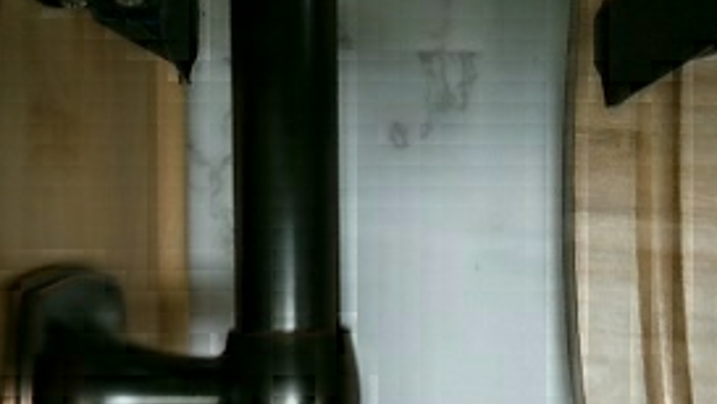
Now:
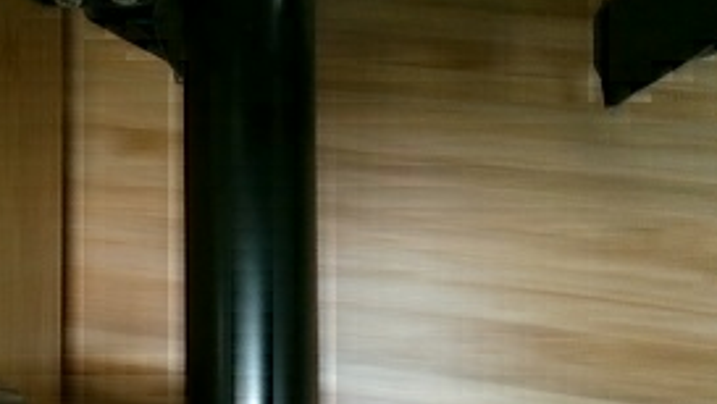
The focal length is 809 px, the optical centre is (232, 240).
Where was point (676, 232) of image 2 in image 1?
out of view
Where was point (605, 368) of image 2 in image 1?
out of view
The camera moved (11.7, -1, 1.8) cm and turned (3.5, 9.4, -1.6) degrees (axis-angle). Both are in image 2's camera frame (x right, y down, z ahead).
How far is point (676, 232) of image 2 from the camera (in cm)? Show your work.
Same point in image 1: out of view, so can't triangulate
Estimated depth ≈ 19.1 cm
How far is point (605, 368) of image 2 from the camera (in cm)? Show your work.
Same point in image 1: out of view, so can't triangulate
Estimated depth ≈ 19.1 cm
